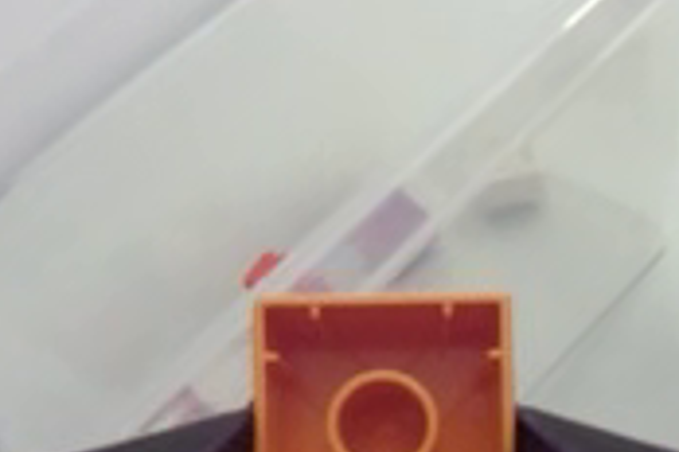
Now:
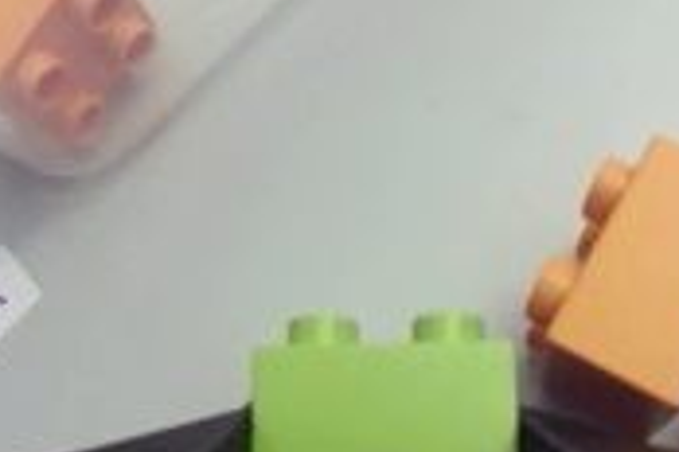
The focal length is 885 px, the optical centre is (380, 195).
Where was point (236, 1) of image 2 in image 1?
out of view
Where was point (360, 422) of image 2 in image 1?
out of view
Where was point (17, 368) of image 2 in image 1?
out of view
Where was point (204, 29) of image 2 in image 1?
out of view
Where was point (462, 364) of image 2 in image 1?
out of view
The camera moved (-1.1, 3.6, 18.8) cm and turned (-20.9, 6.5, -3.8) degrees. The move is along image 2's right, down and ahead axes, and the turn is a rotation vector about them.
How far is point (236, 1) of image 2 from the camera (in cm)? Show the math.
Match in image 1: out of view, so can't triangulate
Depth ≈ 15.2 cm
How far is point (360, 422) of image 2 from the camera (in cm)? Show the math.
Match in image 1: out of view, so can't triangulate
Depth ≈ 10.4 cm
